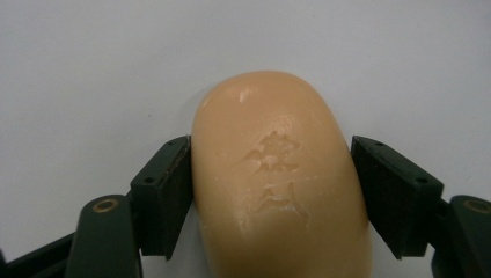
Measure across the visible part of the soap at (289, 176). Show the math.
Real size ≈ 5.0 cm
Edges: (193, 185), (354, 170)
Apparent size = √((354 - 193)² + (185 - 170)²) = 162 px
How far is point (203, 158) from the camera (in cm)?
7.7
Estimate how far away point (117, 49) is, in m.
0.125
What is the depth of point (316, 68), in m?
0.120
